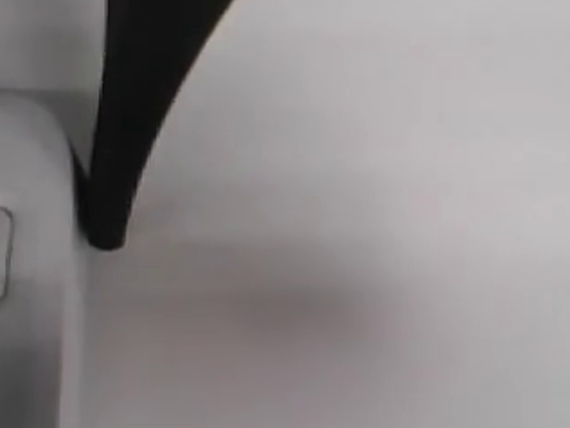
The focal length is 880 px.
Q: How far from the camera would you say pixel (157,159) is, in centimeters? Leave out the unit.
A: 19.1
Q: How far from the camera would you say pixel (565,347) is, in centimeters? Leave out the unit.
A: 18.7
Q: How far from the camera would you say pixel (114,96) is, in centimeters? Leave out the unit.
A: 14.4
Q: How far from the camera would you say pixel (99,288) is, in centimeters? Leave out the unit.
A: 18.0
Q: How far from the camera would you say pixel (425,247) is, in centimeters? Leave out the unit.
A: 19.1
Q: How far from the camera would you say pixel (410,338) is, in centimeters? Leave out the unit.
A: 18.4
